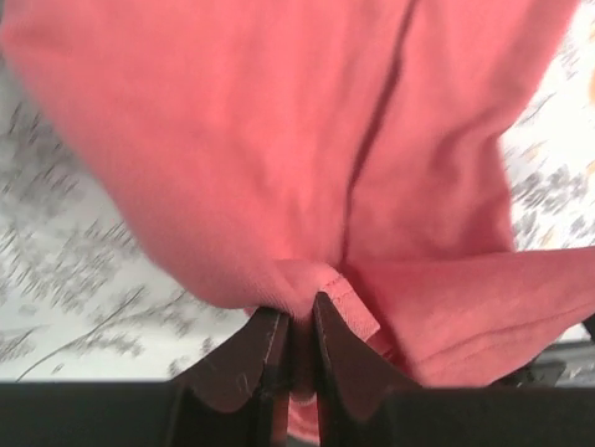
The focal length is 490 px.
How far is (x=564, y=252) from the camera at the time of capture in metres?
0.21

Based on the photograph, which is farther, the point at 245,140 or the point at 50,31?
the point at 245,140

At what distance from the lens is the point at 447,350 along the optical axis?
19.3cm

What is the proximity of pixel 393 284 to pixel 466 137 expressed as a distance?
0.10 metres

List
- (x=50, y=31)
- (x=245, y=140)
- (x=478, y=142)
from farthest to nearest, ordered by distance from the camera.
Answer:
(x=478, y=142), (x=245, y=140), (x=50, y=31)

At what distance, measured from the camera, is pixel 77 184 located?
6.83 inches

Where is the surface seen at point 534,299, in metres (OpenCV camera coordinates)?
(0.098, 0.031, 0.197)

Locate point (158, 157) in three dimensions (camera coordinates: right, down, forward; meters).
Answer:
(-0.046, -0.022, 0.164)

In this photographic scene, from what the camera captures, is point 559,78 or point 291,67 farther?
point 559,78

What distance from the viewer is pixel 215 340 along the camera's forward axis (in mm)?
244

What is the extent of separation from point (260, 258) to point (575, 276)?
0.462ft

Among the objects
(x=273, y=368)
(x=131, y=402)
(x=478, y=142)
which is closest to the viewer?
(x=131, y=402)

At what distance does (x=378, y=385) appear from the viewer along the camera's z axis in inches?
3.04

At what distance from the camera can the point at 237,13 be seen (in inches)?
6.82

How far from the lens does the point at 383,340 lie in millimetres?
191

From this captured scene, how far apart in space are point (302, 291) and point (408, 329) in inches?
2.72

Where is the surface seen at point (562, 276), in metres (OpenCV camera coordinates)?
(0.111, 0.022, 0.201)

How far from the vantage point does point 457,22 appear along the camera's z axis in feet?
0.74

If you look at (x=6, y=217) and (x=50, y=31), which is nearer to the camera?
(x=50, y=31)

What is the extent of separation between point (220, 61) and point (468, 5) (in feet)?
0.41

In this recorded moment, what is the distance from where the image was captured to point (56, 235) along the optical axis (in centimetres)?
17.8

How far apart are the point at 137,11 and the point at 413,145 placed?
0.14 metres

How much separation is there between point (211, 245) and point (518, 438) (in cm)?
12.1
